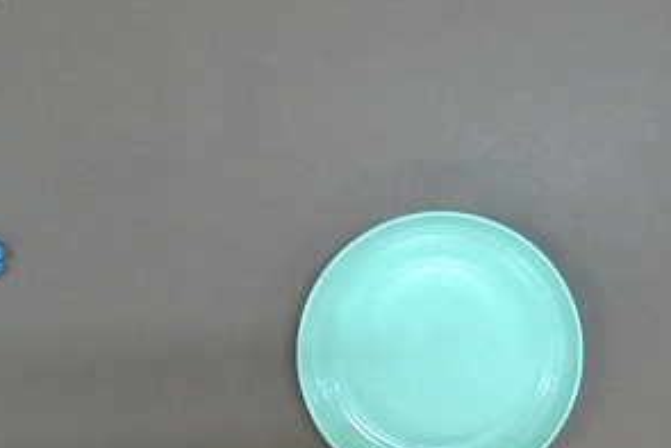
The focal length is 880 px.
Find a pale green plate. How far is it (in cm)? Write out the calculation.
Location: (440, 342)
Edge pixels: (299, 353), (583, 353)
Size in the image = 583 - 299 = 284 px
Real size ≈ 19.7 cm
Depth = focal length * real size / size in the image = 880 * 19.7 / 284 = 61.0 cm
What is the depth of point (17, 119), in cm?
60.9
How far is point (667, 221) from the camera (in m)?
0.63
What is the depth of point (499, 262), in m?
0.62
